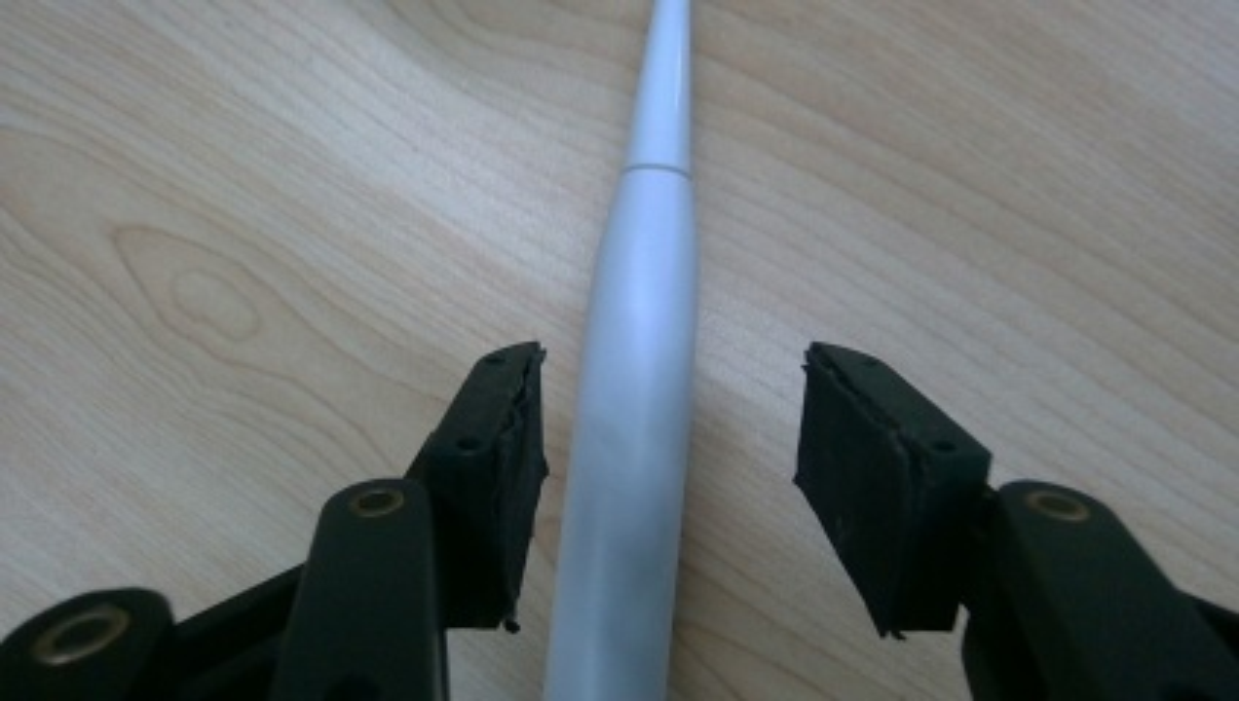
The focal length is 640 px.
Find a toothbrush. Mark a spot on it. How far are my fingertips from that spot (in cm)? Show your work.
Where the fingertips would meet: at (668, 387), depth ≈ 11.2 cm
Toothbrush: at (609, 658), depth ≈ 11.9 cm
Ahead = object depth - fingertip depth = 11.9 - 11.2 = 0.7 cm
Right of the fingertips ≈ -1.1 cm
Down from the fingertips ≈ 5.2 cm
Straight-line distance = √(ahead² + right² + down²) = √(0.7² + (-1.1)² + 5.2²) = 5.4 cm
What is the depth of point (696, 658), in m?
0.14
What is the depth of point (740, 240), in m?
0.15
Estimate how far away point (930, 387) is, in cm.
14.7
